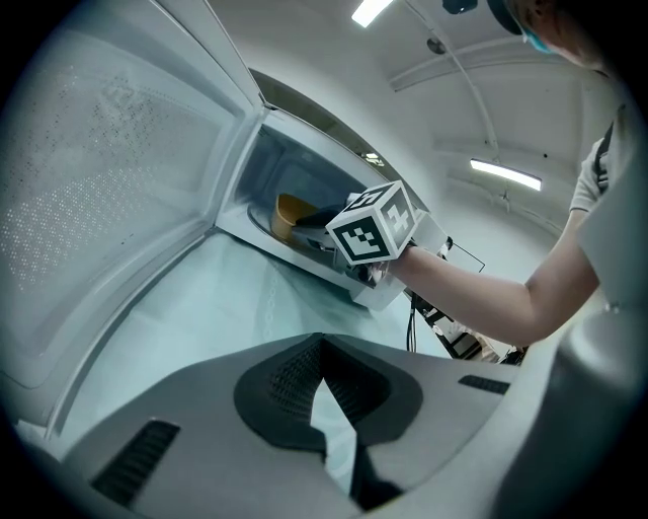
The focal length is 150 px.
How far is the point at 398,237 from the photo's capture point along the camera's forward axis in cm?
15.5

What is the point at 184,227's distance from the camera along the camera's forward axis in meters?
0.169

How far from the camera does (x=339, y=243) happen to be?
0.603 feet

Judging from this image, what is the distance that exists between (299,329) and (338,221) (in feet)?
0.557

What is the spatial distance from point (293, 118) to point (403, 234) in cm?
24.3

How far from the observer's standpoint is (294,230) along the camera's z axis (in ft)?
0.907

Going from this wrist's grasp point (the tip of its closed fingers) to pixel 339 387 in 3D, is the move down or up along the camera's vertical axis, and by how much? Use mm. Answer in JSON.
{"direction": "down", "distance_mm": 29}

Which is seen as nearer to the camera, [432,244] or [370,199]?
[370,199]

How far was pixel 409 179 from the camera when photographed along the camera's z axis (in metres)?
3.029

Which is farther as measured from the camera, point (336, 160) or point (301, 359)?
point (336, 160)

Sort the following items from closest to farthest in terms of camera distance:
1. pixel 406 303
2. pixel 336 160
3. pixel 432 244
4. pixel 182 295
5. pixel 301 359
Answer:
pixel 301 359, pixel 182 295, pixel 336 160, pixel 432 244, pixel 406 303

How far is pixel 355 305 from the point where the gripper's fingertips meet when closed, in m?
0.275

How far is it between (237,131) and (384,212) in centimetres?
22.6

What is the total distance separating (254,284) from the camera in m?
0.243

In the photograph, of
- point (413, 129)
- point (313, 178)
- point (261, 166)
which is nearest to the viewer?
point (261, 166)

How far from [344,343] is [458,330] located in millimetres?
2612

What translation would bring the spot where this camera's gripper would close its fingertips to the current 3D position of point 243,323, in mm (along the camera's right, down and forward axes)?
(-112, 31, 68)

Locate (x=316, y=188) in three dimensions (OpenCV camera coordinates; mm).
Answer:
(-23, -242, 494)

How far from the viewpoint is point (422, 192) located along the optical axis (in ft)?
10.671

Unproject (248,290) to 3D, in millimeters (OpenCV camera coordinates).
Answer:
(-118, 50, 226)

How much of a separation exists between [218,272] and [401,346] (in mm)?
432

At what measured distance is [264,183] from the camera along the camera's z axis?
452 mm

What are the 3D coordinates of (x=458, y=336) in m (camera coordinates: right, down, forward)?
(1.902, 1.088, 1.603)

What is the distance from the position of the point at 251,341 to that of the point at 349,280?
0.241 meters

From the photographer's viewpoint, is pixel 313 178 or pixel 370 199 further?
pixel 313 178

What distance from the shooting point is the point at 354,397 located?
6.8 centimetres

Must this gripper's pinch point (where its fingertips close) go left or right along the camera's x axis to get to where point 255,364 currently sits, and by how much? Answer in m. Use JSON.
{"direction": "left", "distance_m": 0.041}
